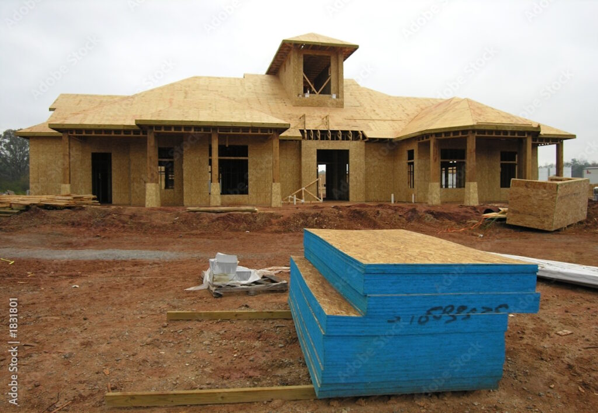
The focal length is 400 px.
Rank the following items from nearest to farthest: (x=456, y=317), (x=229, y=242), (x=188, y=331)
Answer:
(x=456, y=317)
(x=188, y=331)
(x=229, y=242)

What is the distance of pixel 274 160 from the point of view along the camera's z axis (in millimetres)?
17469

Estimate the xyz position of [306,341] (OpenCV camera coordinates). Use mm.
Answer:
(70, 1203, 3566)

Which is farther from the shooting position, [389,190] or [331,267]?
[389,190]

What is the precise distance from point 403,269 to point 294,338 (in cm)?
201

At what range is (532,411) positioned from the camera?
3053 mm

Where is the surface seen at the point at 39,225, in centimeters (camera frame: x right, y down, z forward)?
(-882, 65, 1359)

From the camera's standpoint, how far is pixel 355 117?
23.0m

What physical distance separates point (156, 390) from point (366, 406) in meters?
1.71

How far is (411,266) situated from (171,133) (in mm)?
16657

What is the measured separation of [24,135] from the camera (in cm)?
1900

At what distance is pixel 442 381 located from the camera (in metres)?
3.14

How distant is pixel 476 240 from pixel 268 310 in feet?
28.8

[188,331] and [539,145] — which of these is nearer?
[188,331]

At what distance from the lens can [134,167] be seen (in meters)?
19.2

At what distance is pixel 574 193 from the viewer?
1321 centimetres

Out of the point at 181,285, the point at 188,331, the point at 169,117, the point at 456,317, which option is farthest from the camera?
the point at 169,117

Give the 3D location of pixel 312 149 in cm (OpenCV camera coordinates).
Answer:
(71, -298, 2081)

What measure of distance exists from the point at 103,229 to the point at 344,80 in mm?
20070

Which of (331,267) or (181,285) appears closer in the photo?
(331,267)

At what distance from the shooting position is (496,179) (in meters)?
20.9

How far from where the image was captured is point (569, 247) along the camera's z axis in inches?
401

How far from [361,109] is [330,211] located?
1112 cm
